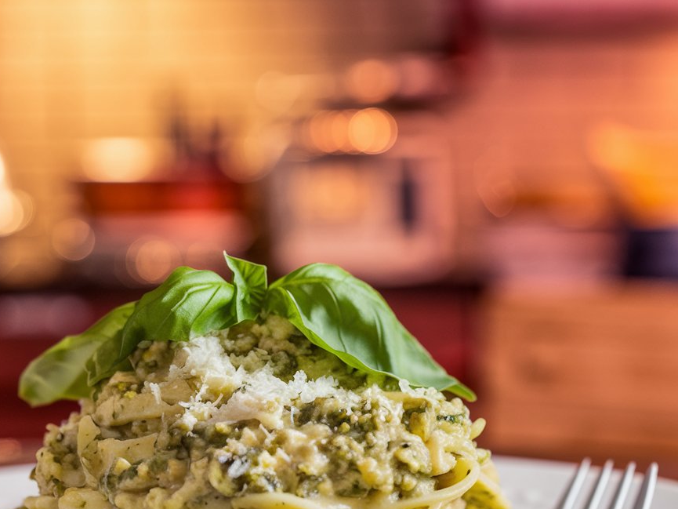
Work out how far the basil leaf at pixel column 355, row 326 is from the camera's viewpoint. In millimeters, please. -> 486 millimeters
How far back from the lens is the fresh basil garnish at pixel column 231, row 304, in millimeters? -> 495 millimeters
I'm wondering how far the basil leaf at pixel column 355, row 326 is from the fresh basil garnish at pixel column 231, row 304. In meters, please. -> 0.035 meters
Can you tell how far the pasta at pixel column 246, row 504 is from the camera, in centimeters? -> 45.0 centimeters
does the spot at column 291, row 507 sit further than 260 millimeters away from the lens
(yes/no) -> yes
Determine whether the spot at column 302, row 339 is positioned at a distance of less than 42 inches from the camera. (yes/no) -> yes
